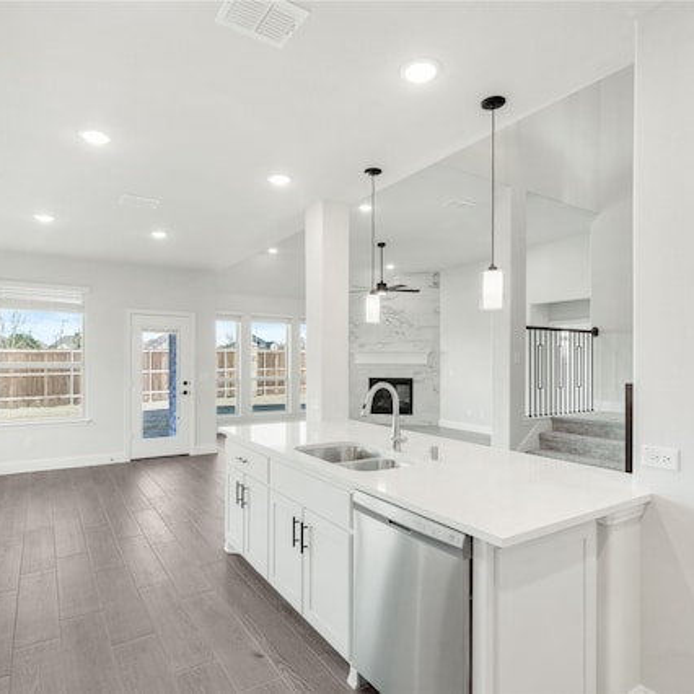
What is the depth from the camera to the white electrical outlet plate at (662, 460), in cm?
185.0
